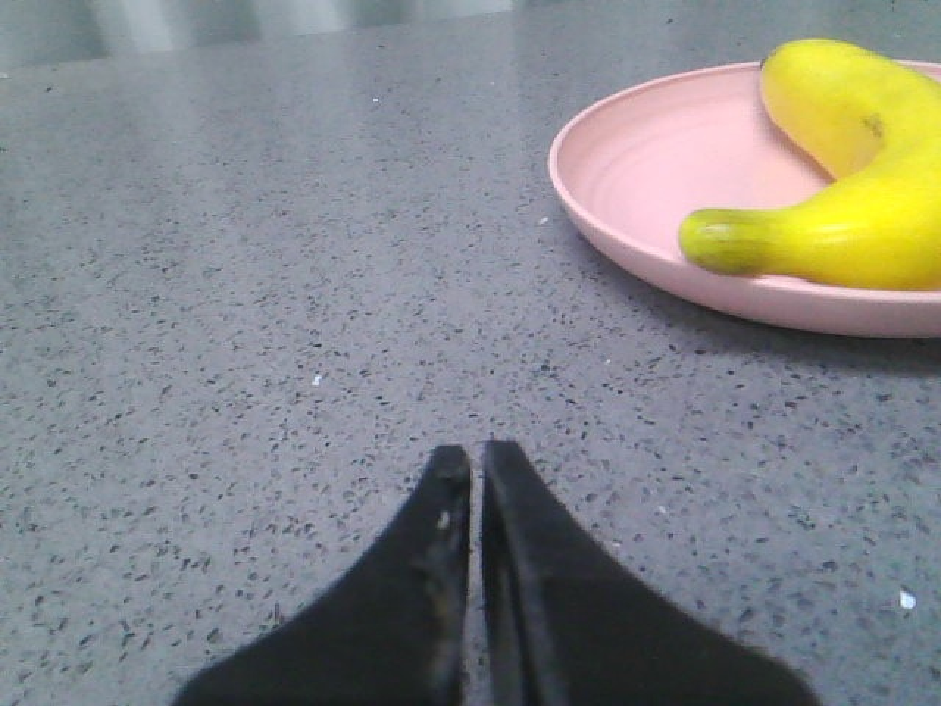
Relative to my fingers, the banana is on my right.
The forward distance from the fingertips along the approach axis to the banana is 161 millimetres.
